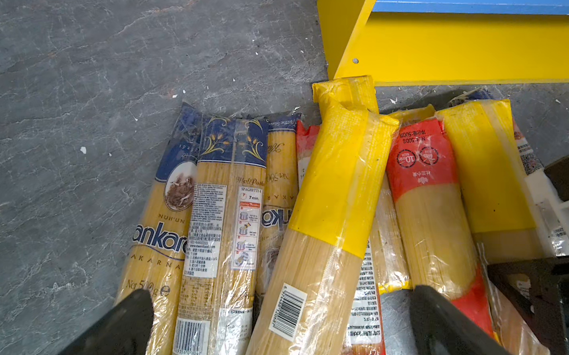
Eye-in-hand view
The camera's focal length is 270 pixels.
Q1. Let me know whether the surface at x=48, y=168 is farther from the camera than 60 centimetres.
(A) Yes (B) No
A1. B

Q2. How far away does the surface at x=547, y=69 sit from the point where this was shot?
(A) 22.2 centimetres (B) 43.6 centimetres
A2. B

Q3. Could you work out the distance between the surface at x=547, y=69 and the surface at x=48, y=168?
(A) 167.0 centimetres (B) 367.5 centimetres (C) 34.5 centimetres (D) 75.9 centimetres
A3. D

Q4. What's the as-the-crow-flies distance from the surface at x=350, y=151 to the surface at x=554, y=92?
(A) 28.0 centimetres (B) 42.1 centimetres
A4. B

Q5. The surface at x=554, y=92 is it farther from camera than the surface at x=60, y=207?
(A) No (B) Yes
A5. B

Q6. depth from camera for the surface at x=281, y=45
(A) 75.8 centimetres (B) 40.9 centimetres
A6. B

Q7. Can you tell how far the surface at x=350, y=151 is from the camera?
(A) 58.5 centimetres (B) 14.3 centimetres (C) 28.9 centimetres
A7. C

